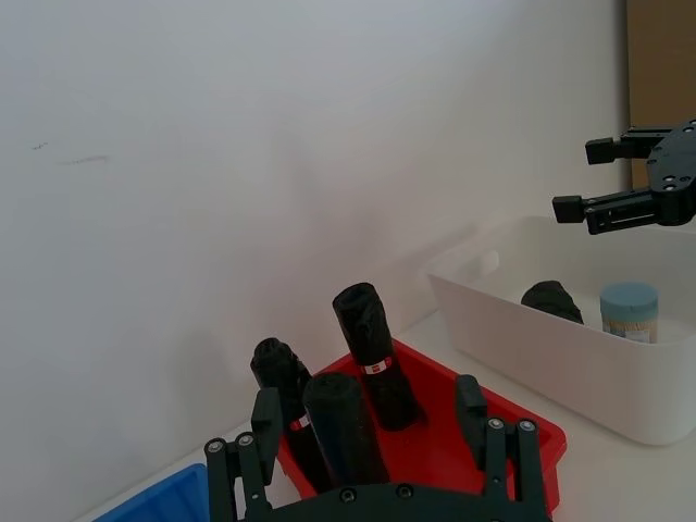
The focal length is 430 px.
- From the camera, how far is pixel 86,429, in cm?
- 45.7 centimeters
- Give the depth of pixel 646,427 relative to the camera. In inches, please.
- 13.4 inches
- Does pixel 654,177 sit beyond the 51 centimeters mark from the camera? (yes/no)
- no
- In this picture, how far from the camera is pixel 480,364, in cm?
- 51.0 centimeters
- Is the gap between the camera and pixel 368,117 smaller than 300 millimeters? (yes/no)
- no
